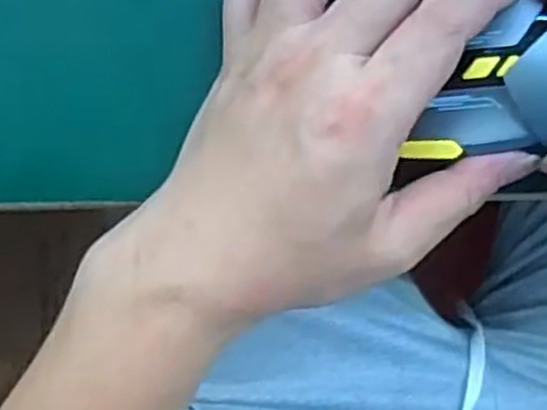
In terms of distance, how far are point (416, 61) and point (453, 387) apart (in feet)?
0.77

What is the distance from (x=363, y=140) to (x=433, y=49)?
0.04m

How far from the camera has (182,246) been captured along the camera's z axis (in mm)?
254

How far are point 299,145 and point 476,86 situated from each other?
71 mm

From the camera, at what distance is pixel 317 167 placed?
0.784 ft

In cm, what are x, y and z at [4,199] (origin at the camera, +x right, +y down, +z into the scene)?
(-10.0, -0.4, 30.9)

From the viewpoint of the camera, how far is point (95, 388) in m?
0.26

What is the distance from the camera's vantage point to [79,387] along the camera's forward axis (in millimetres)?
266

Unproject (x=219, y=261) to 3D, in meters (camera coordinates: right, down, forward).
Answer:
(-0.016, 0.017, 0.251)

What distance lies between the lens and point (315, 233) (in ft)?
0.81

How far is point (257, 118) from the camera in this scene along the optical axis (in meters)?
0.25

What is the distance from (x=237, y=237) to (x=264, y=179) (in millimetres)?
20

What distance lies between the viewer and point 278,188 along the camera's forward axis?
0.24 m

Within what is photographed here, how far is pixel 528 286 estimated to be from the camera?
0.44 m

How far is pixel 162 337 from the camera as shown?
0.837 ft

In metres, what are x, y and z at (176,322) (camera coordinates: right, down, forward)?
(-0.029, 0.036, 0.254)

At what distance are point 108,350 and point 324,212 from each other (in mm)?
83

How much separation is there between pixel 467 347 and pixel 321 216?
21.7 cm
